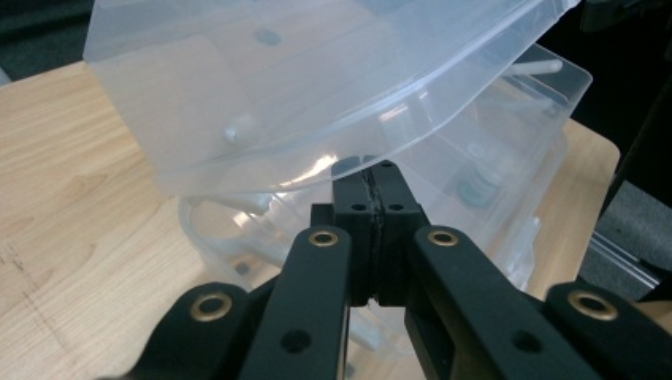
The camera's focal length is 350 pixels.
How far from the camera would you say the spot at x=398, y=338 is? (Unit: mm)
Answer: 288
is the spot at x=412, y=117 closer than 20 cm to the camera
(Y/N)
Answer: Y
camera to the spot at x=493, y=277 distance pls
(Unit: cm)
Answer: 6.4
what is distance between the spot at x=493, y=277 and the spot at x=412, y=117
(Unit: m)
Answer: 0.063
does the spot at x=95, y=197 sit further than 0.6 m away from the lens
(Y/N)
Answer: N
